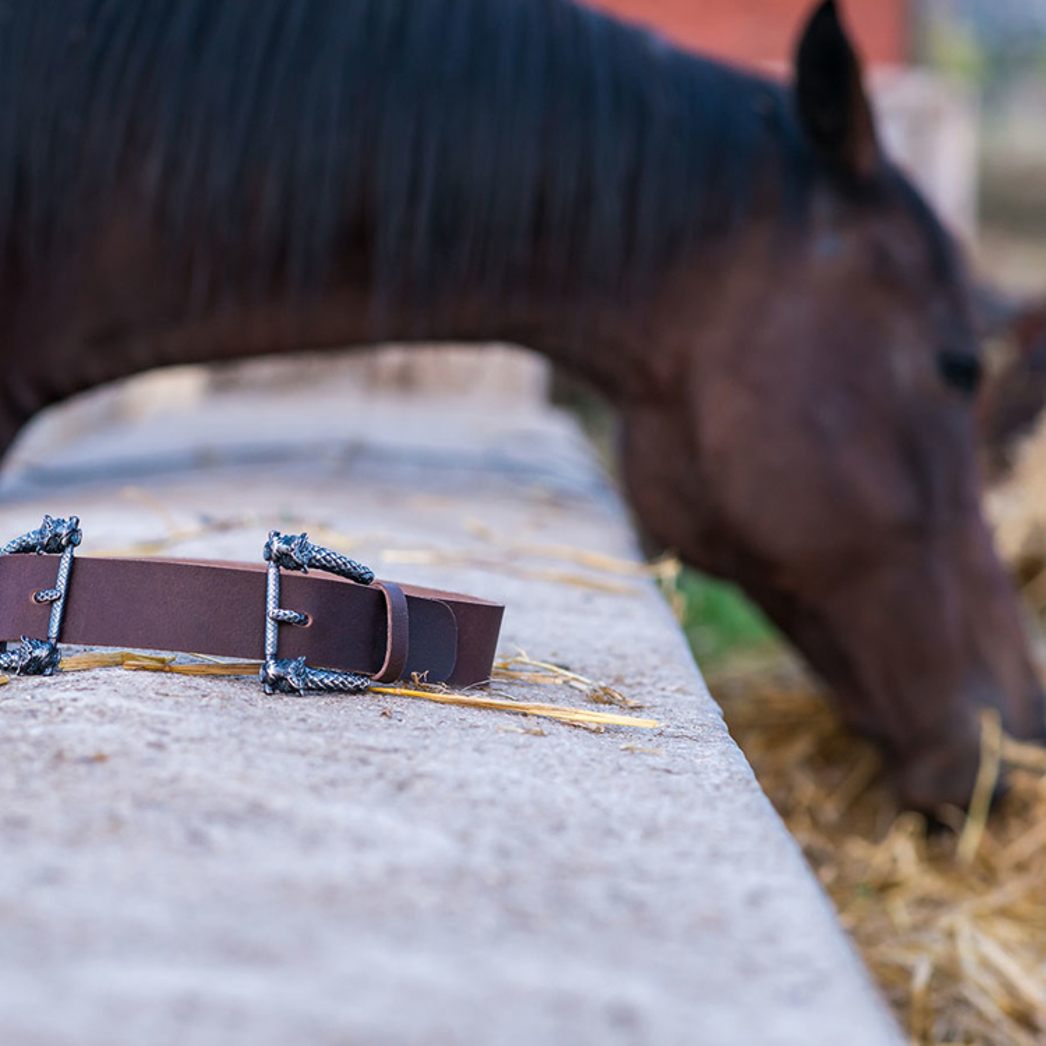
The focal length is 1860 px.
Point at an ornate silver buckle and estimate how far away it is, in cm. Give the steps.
Position in the image: (279, 615)
Edge pixels: (300, 534), (304, 692)
Span in pixels = √((304 - 300)² + (692 - 534)²) = 158 px
Physical span ≈ 6.4 cm
Depth = focal length · physical span / span in pixels = 1860 · 6.4 / 158 = 75.3 cm
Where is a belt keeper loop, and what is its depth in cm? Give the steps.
Position in the image: (393, 633)
Edge pixels: (392, 682), (396, 585)
Span in pixels = √((396 - 392)² + (682 - 585)²) = 97 px
Physical span ≈ 4.0 cm
Depth = focal length · physical span / span in pixels = 1860 · 4.0 / 97 = 76.7 cm
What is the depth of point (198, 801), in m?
0.609
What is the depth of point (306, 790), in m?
0.627
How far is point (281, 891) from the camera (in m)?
0.560
